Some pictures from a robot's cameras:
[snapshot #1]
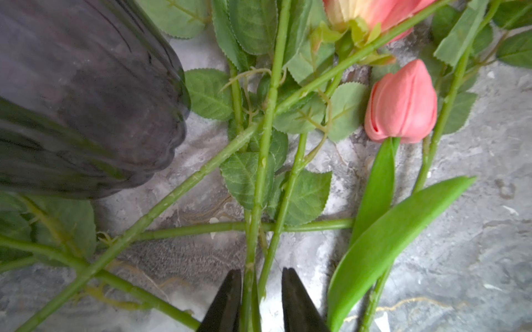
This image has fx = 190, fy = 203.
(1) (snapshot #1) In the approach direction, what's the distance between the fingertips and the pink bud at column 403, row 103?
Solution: 0.044 m.
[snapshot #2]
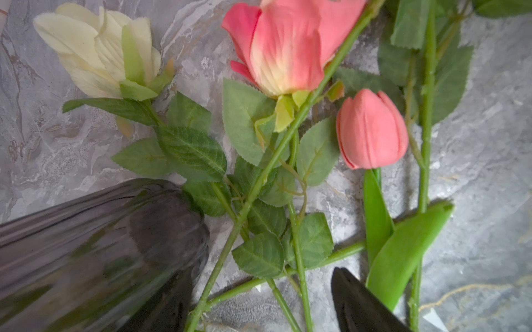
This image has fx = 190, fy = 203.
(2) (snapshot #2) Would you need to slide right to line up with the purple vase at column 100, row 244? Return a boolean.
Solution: False
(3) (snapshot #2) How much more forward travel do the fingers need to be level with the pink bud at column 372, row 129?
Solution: 0.036 m.
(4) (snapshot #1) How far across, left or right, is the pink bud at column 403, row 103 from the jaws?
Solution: 0.078 m right.
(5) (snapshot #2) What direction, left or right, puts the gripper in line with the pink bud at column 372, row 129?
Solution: Right.
